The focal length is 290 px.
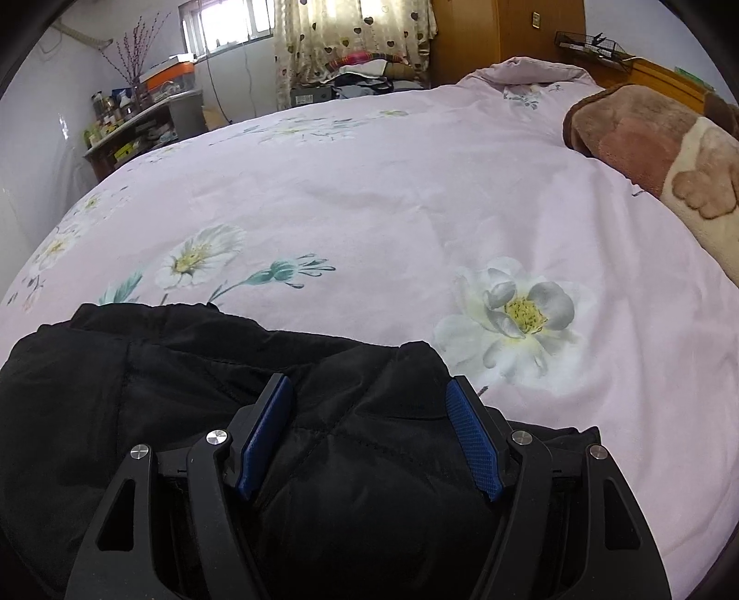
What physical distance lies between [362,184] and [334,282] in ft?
0.456

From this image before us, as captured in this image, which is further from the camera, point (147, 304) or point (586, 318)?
point (147, 304)

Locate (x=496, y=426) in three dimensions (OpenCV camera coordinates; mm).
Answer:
(41, 37, 78)

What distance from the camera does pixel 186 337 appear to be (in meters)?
0.139

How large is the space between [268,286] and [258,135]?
51.1cm

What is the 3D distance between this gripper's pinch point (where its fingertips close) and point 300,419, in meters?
0.036

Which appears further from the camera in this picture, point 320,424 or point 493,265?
point 493,265

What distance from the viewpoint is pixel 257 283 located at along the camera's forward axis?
20.2 centimetres

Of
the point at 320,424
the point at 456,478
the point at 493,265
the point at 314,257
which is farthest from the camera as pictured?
the point at 314,257

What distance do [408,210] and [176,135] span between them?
1.564 m

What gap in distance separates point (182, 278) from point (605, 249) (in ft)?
1.236

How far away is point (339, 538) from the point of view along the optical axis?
6.7 centimetres

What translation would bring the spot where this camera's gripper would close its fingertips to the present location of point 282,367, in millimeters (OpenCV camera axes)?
(-42, -8, 4)

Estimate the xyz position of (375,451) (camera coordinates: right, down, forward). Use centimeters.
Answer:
(0.3, 5.2, 9.7)

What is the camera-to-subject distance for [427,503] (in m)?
0.076

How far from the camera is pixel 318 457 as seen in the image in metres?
0.092

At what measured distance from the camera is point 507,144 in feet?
1.163

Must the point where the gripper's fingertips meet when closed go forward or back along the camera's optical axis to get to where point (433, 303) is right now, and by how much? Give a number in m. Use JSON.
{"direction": "forward", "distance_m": 0.044}

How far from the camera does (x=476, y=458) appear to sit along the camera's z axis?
0.077m

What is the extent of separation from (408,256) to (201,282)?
0.561ft

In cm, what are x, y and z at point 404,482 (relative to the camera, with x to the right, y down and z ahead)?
(1.3, 5.9, 8.4)

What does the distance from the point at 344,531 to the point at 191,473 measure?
0.161 feet

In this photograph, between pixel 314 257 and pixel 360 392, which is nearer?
pixel 360 392

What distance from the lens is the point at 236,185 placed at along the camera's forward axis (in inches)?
13.13

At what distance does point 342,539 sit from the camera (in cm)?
6.7

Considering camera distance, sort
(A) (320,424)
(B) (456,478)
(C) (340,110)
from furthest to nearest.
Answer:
(C) (340,110)
(A) (320,424)
(B) (456,478)

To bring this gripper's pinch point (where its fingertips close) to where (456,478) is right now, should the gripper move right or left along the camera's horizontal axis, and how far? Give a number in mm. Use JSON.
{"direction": "right", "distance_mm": 30}
